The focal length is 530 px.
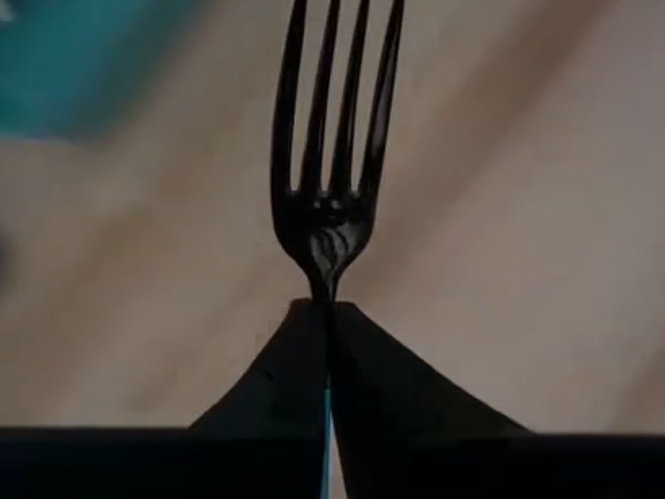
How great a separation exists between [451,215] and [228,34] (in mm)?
127

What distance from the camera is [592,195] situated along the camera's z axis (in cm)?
23.7

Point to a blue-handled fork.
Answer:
(327,236)

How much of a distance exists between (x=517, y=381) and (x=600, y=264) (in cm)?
6.2

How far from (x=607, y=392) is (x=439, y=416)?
212 millimetres

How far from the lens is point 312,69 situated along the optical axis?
234mm

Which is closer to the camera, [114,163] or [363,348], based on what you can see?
[363,348]

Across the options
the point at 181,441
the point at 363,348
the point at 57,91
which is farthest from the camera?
the point at 57,91

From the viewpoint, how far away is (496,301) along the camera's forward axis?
0.781 ft

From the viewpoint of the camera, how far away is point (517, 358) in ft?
0.785

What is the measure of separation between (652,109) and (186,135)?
20.3 cm

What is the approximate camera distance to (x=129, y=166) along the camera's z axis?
0.756 ft

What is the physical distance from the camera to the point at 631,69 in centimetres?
23.6

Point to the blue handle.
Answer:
(325, 457)

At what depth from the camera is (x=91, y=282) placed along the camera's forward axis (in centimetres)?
23.2

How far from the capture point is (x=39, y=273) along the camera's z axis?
231 mm

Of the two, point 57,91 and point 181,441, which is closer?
point 181,441

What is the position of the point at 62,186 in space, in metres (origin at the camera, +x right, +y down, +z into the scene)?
(-0.124, -0.029, 0.230)

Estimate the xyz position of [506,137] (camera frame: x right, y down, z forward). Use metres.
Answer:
(0.075, -0.049, 0.235)
